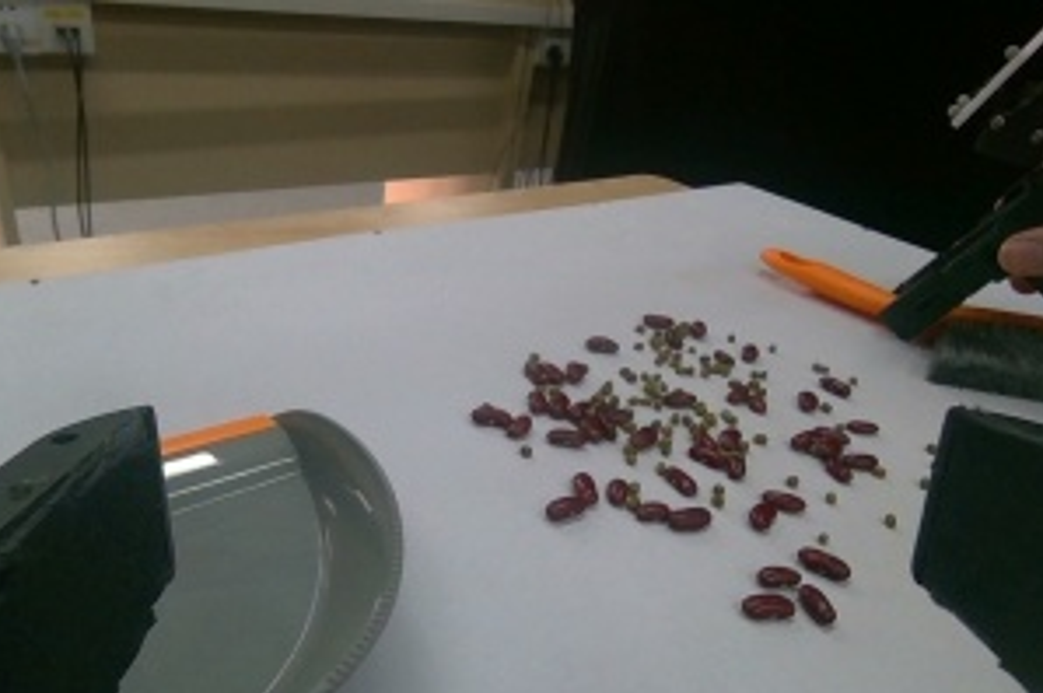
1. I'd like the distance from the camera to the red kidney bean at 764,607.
0.234 meters
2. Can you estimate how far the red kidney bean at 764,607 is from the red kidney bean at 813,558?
0.035 meters
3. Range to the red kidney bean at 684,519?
0.266 meters
